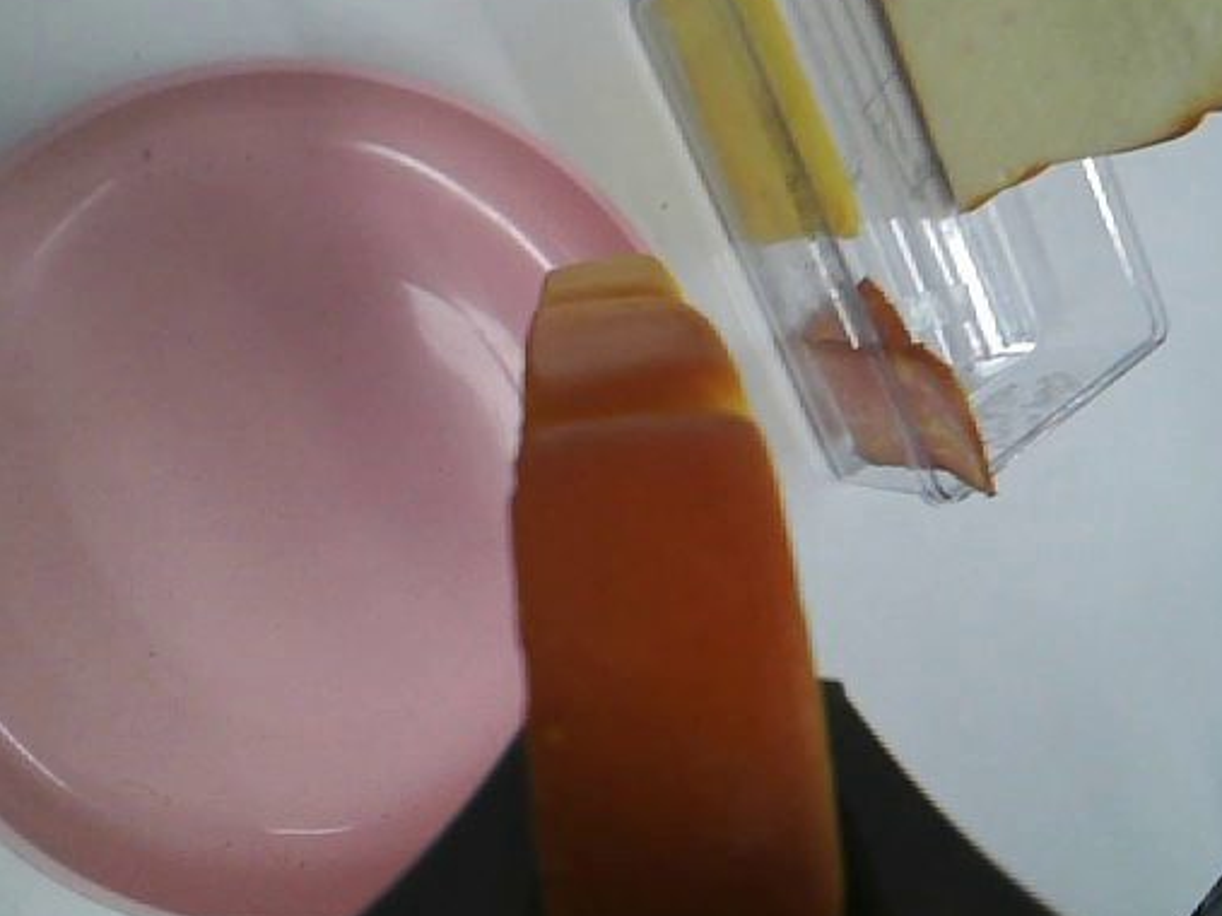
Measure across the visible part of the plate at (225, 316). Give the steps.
Real size ≈ 19.2 cm
Opposite edges: (118, 901), (323, 65)
Size in pixels = sqrt((323 - 118)^2 + (901 - 65)^2) = 861 px
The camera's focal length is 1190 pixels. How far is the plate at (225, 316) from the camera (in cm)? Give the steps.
Depth = focal length * real size / size in pixels = 1190 * 19.2 / 861 = 26.5 cm
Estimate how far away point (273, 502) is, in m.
0.299
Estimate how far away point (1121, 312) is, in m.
0.433
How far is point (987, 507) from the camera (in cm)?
45.0
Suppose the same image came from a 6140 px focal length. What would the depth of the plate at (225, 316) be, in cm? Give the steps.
Depth = focal length * real size / size in pixels = 6140 * 19.2 / 861 = 136.9 cm
